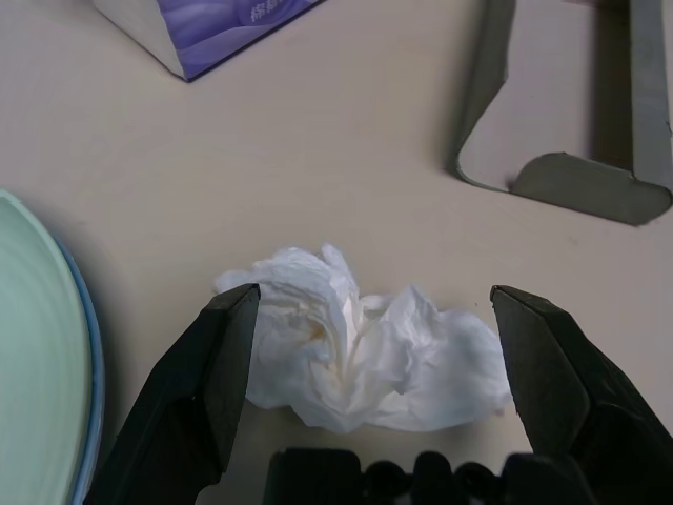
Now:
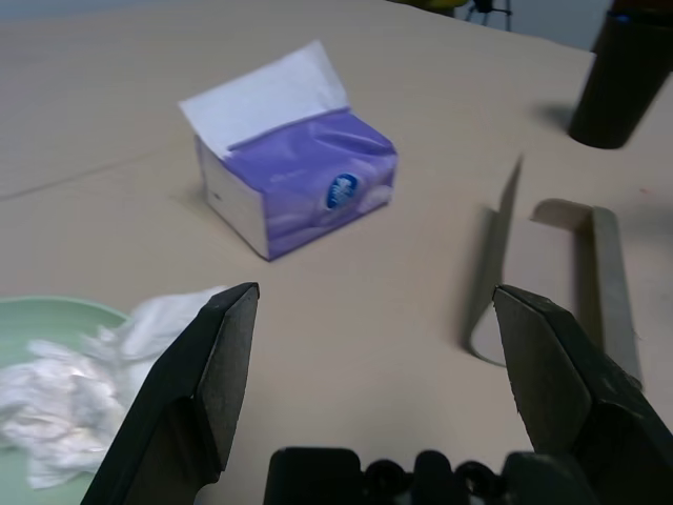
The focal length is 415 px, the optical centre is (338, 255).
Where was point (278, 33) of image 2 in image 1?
out of view
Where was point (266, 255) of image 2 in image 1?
[181, 72]
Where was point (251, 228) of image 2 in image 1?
[154, 34]
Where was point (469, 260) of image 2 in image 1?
[456, 56]
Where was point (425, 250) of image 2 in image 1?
[397, 48]
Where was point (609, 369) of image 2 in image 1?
on the gripper
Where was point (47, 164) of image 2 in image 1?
out of view
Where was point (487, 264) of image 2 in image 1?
[479, 60]
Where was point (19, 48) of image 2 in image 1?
out of view
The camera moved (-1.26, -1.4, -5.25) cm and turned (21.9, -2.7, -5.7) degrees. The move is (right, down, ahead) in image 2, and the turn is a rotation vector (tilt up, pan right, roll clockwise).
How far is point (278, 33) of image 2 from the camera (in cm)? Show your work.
In image 1: out of view, so can't triangulate
Depth ≈ 70.5 cm
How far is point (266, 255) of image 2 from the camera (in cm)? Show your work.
In image 1: (181, 72)
Lens distortion: small
Without the rotation = (181, 72) rotated by (-21.9, 2.7, 5.7) degrees = (225, 231)
Disparity in x = 225 − 266 = -41 px
Pixels from centre = 225 − 338 = -113 px
Depth = (focal length × move right − pixels from centre × move ahead) / disparity = (415 × (-1.26) − (-113) × (-5.25)) / (-41) = (-522.9 − 593.25) / (-41) = -1116.15 / (-41) = 27.2 cm
